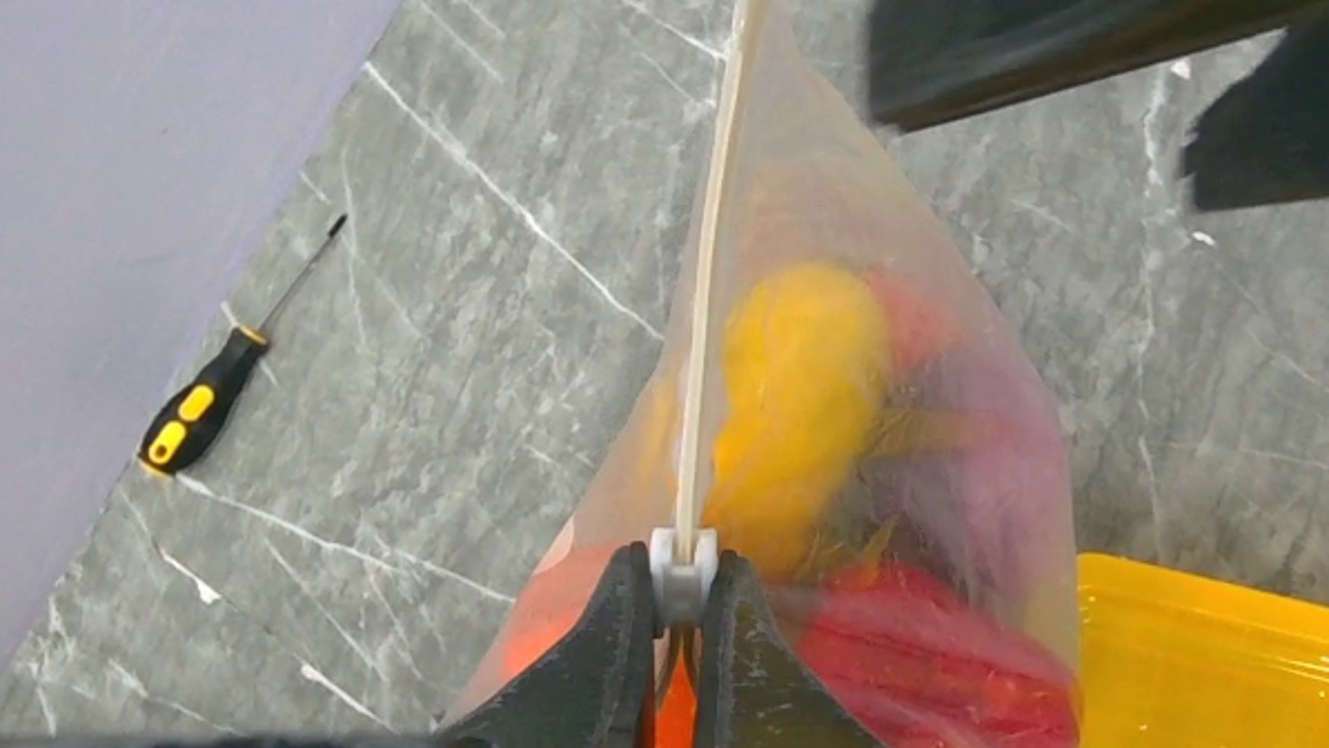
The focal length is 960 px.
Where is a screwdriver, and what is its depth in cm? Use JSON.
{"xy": [192, 419], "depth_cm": 46.9}
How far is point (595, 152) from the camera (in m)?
0.459
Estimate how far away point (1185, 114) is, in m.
0.380
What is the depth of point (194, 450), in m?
0.480
